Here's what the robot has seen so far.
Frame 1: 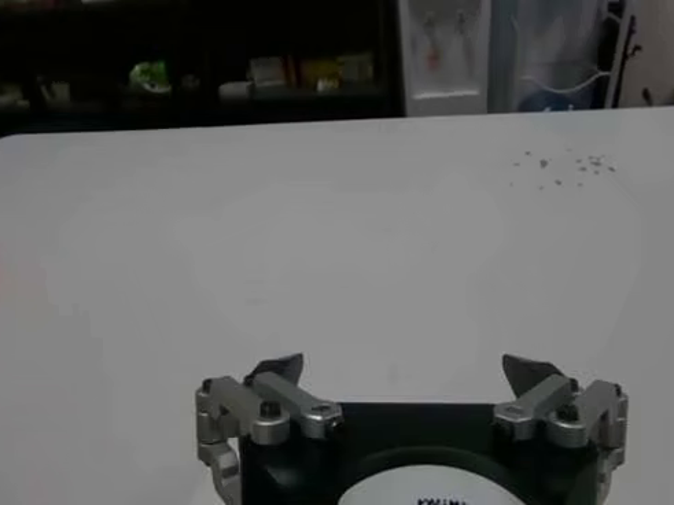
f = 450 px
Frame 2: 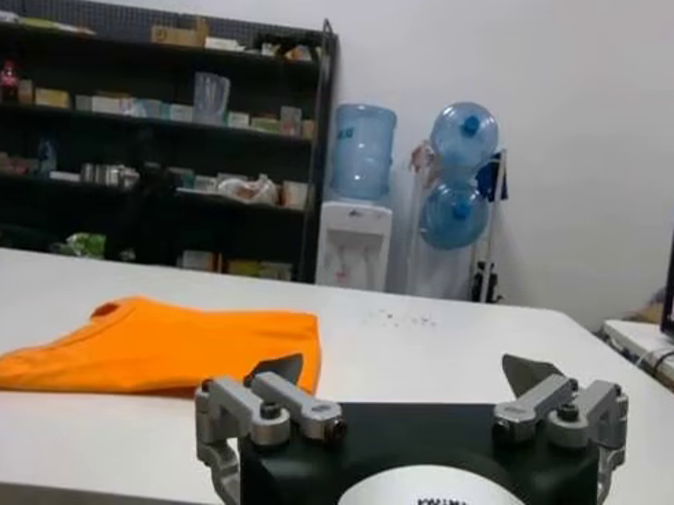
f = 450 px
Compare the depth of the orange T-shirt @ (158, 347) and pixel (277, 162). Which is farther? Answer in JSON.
{"value": "pixel (277, 162)"}
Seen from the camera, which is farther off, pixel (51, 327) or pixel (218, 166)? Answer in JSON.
{"value": "pixel (218, 166)"}
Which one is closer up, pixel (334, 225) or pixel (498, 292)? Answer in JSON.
{"value": "pixel (334, 225)"}
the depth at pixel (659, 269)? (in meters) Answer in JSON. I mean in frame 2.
{"value_m": 2.14}
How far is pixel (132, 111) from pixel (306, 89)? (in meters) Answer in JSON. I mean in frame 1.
{"value_m": 0.66}
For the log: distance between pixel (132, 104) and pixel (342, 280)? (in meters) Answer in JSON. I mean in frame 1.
{"value_m": 1.76}
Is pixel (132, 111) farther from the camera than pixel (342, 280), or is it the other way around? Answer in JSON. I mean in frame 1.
{"value": "pixel (132, 111)"}
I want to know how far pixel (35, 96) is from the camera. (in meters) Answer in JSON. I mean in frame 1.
{"value_m": 2.04}
